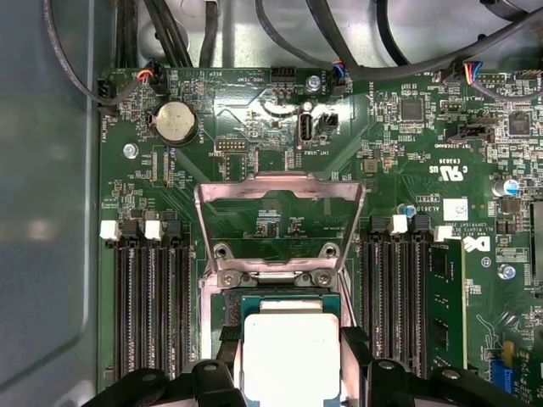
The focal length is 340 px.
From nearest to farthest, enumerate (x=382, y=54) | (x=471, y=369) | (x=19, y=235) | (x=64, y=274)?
(x=19, y=235) < (x=64, y=274) < (x=471, y=369) < (x=382, y=54)

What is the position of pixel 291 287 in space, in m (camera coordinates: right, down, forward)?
(0.009, 0.037, 0.158)

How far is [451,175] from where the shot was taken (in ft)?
0.575

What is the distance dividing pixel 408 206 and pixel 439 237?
0.83 inches

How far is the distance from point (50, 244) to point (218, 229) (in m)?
0.073

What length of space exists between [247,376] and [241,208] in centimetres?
7.8

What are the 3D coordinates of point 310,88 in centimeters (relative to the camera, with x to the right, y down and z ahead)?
(2.1, -6.2, 17.5)

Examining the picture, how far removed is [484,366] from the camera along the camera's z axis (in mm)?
172

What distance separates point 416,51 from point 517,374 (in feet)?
0.577

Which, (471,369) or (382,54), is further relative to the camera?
(382,54)

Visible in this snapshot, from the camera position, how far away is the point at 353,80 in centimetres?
17.6

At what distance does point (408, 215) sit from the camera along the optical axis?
0.165m

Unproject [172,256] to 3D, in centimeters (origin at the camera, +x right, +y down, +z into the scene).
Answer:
(-4.9, 2.4, 16.8)

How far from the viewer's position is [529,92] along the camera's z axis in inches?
7.02

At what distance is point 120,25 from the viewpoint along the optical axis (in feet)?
0.616

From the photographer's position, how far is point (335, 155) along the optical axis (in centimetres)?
17.5

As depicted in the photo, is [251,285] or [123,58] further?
[123,58]

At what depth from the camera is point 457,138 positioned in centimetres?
17.2

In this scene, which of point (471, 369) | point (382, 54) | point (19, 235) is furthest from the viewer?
point (382, 54)

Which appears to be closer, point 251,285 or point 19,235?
point 19,235

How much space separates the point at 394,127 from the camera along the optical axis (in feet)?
0.576

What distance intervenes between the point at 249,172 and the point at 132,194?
0.199 feet

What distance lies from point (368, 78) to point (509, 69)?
94 millimetres
